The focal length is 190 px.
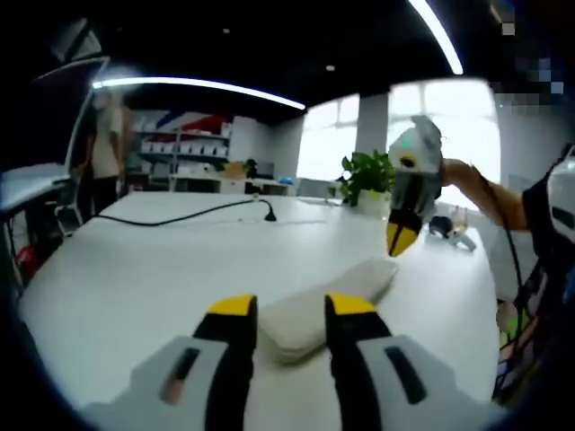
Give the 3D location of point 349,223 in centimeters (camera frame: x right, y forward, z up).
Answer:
(21.5, 68.6, -3.5)

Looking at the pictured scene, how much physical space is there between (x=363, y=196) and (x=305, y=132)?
12.162ft

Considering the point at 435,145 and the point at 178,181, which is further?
the point at 178,181

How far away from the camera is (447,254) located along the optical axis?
0.406 metres

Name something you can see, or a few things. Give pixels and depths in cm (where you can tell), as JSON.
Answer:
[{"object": "potted plant", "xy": [364, 170], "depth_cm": 95.5}, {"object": "long beige cutlery case", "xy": [302, 316], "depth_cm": 14.5}, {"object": "black cable", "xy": [181, 216]}, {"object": "white table", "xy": [135, 270]}, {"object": "person", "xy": [108, 145]}]

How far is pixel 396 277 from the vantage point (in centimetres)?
27.1

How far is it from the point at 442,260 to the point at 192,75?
14.486 ft

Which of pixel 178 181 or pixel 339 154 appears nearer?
pixel 178 181

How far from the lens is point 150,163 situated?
349.9cm

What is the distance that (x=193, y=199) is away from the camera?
0.730m

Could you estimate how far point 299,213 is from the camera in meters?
0.737

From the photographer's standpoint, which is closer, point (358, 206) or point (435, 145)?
point (435, 145)

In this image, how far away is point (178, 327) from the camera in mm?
122

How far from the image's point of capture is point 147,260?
8.24 inches

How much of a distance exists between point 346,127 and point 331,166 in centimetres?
83.9

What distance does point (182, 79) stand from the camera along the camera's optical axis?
7.662 feet

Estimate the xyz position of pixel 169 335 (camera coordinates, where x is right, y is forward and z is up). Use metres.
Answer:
(-0.105, 0.109, -0.103)

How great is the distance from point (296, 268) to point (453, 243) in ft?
2.241
